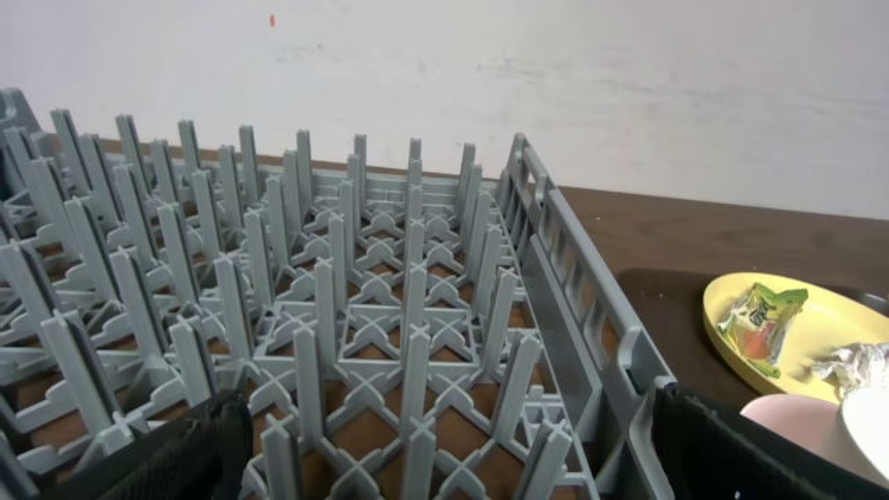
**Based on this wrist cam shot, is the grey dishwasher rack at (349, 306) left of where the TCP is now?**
yep

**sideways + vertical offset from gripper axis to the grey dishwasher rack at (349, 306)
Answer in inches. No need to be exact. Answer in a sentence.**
It's 3 inches left and 5 inches down in the gripper's frame.

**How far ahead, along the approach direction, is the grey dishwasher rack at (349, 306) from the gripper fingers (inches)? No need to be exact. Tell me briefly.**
Around 9 inches forward.

